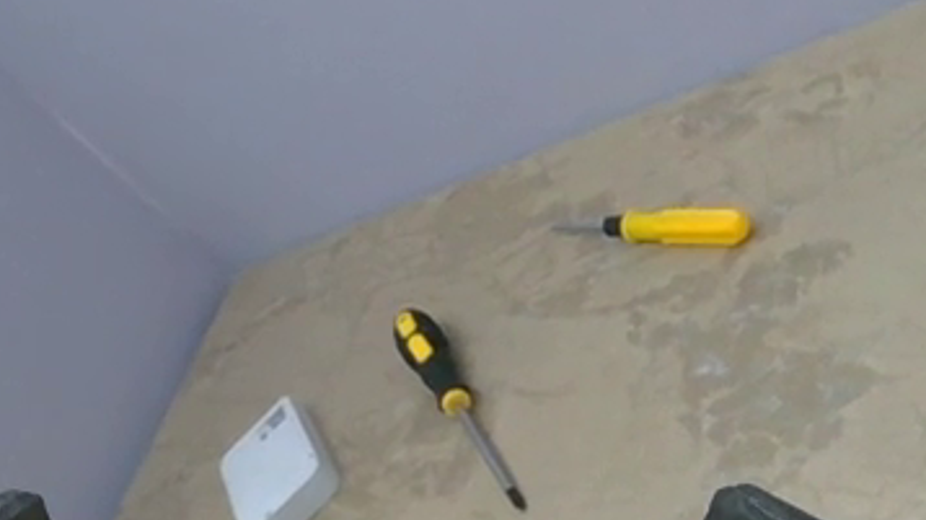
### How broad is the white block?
about 76 millimeters

